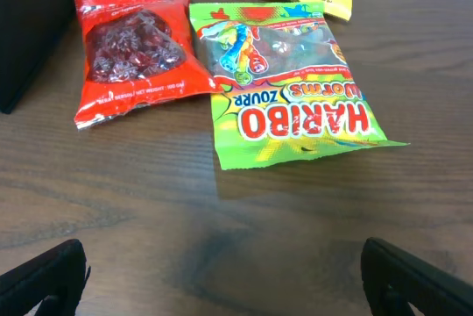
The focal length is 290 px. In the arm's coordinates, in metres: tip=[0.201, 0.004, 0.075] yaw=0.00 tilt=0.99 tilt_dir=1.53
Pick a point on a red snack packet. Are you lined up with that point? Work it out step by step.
Red snack packet: at (144, 70)
Where the gripper would land if lowered straight down: (210, 292)
Gap right in the picture ~ -0.055 m
Gap up in the picture ~ 0.150 m
Picture right, in the arm's axes = (cos(yaw), sin(yaw)) = (cos(0.00), sin(0.00)) = (1.000, 0.000)
Picture up, in the arm's axes = (-sin(yaw), cos(yaw)) = (0.000, 1.000)
Move = gap right * picture right + gap up * picture up = -0.055 * (1.000, 0.000) + 0.150 * (0.000, 1.000) = (-0.055, 0.150) m
Target = tip + move = (0.201, 0.004) + (-0.055, 0.150) = (0.146, 0.154) m
Length of the move = sqrt((-0.055)**2 + 0.150**2) = 0.160 m
Lined up (within 0.02 m)? 0.160 >= 0.02, so no
